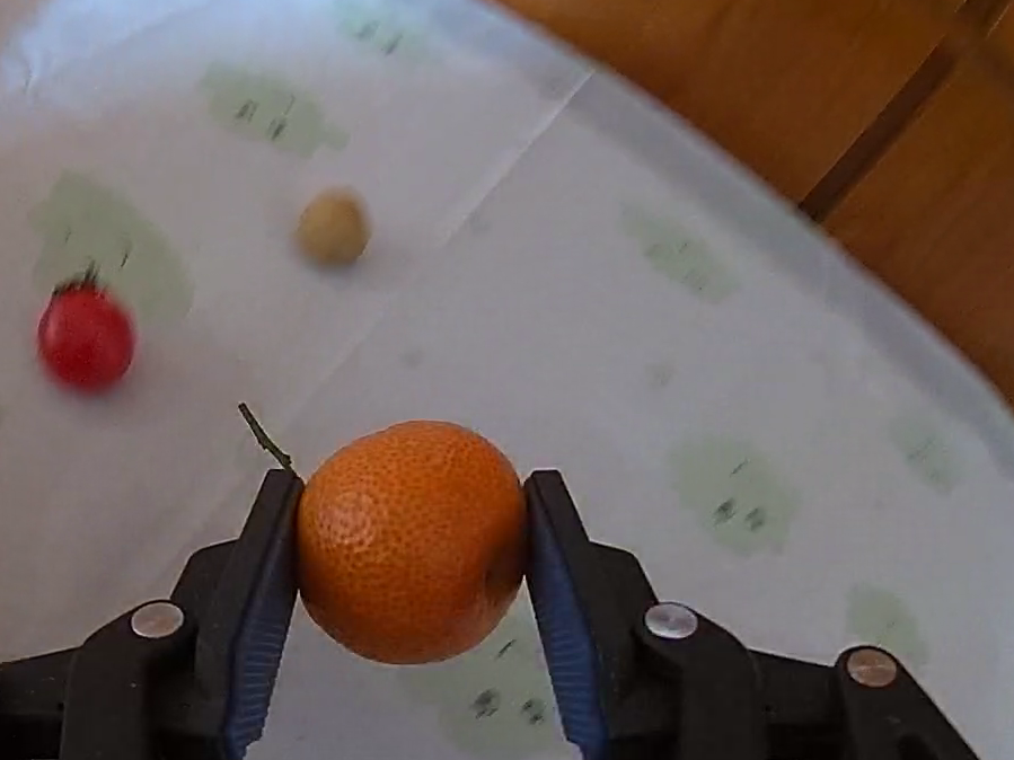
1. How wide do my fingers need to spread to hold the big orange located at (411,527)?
3.6 cm
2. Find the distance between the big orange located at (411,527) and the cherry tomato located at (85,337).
11.6 cm
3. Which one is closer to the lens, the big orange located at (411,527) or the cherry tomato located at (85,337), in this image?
the big orange
